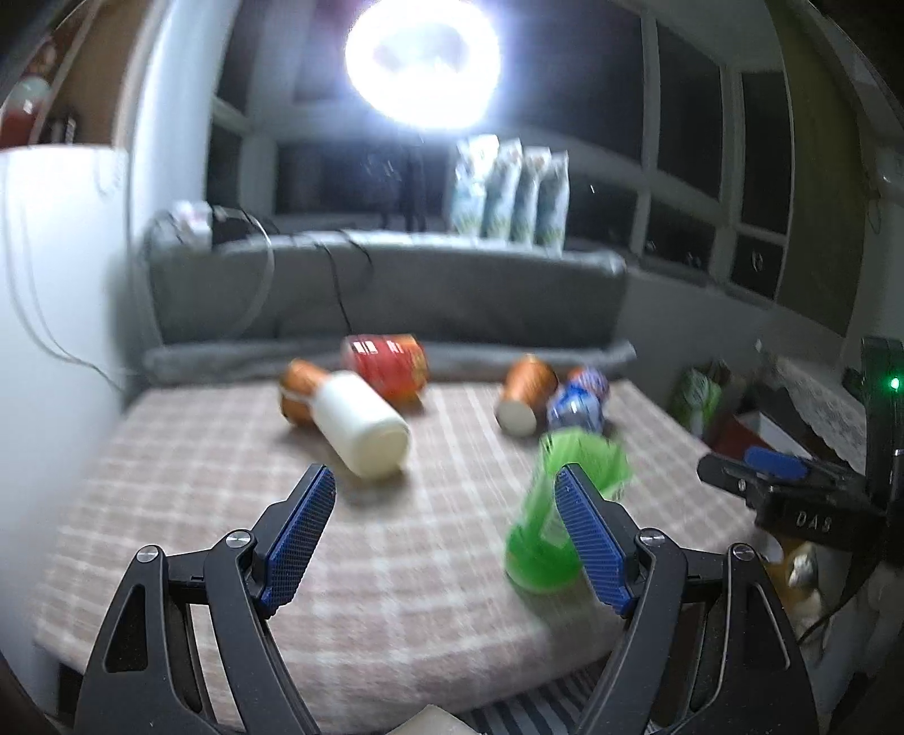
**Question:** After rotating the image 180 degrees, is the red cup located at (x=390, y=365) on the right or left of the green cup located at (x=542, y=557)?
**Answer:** right

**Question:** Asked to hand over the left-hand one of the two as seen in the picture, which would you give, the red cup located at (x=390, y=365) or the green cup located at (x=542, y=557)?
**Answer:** the red cup

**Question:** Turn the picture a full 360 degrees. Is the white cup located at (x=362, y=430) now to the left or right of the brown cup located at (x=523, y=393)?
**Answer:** left

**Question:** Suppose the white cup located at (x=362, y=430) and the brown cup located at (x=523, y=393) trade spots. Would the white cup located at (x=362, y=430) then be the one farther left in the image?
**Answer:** no

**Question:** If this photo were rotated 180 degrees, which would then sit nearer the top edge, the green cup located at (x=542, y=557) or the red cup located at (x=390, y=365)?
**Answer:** the green cup

